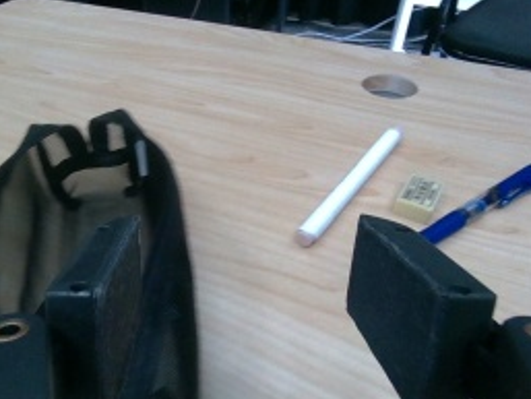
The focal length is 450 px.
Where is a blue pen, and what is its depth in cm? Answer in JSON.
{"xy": [490, 201], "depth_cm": 28.1}
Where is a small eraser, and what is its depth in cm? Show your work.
Location: (418, 191)
Edge pixels: (402, 192), (434, 205)
Apparent size = √((434 − 402)² + (205 − 192)²) = 35 px
Physical size ≈ 2.0 cm
Distance = focal length × physical size / apparent size = 450 × 2.0 / 35 = 25.7 cm
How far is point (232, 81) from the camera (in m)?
0.433
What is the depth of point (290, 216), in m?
0.291
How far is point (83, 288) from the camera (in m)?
0.072
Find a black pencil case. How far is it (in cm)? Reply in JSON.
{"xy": [77, 201], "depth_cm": 30.5}
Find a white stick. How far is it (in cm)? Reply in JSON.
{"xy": [348, 185], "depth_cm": 29.5}
